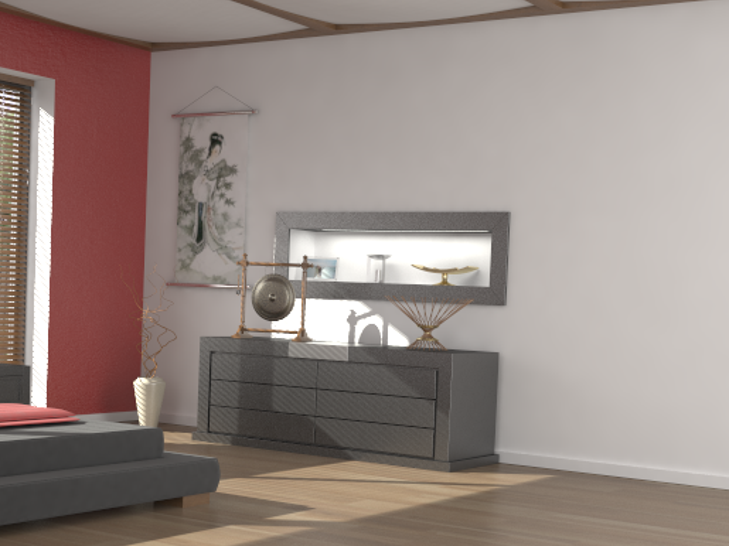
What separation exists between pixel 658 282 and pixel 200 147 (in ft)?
10.5

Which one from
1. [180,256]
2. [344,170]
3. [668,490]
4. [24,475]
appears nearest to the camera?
[24,475]

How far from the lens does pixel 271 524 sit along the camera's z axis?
15.4 ft

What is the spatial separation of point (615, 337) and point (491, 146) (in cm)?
127

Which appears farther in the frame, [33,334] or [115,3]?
[33,334]

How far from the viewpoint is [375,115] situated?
24.2 ft

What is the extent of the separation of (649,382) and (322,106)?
261cm

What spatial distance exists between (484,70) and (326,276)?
1598 mm

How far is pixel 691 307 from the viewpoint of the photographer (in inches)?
246

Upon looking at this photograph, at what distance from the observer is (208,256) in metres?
8.02

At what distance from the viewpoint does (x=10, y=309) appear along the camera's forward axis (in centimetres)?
769

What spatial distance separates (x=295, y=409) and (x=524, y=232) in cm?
158

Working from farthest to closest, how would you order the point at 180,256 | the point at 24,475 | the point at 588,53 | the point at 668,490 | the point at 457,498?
1. the point at 180,256
2. the point at 588,53
3. the point at 668,490
4. the point at 457,498
5. the point at 24,475

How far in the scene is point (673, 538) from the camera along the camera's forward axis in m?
4.69

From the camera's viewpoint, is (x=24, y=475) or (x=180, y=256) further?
(x=180, y=256)

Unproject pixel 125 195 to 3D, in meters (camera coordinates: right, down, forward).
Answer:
(-1.54, -0.49, 8.21)

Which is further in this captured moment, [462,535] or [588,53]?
[588,53]

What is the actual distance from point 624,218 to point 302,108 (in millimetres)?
2213

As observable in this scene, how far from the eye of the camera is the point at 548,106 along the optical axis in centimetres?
674

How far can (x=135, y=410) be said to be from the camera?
327 inches

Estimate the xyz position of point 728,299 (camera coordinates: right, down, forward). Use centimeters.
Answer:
(179, 13, 613)

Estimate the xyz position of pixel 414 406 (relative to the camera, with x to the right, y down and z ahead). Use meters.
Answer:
(0.26, 0.69, 6.48)

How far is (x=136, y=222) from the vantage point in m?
8.29
